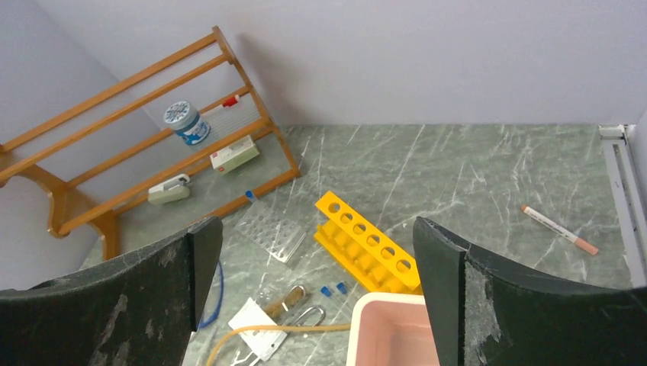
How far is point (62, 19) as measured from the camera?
76.1 centimetres

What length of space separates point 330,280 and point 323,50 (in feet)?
1.46

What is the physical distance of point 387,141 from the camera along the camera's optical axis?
752mm

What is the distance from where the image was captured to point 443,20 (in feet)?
1.78

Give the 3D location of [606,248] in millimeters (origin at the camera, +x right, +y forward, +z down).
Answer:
(437, 516, 106)

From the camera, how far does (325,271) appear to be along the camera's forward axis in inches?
24.65

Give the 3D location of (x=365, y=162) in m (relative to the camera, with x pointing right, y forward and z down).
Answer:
(0.081, 0.737, -0.042)

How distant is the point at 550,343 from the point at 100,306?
9.3cm

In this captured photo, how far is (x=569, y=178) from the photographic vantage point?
0.59 m

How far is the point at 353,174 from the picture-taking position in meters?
0.73

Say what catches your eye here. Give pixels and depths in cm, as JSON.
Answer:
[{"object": "smooth tan rubber hose", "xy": [297, 329], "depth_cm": 57.6}]

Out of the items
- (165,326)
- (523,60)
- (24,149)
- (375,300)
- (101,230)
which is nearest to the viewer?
(165,326)

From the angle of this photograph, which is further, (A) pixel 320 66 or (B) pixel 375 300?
(A) pixel 320 66

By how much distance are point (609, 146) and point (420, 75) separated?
37.1 cm

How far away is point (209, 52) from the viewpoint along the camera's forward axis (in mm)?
678

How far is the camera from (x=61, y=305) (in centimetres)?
6.2

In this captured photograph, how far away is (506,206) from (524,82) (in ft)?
0.75
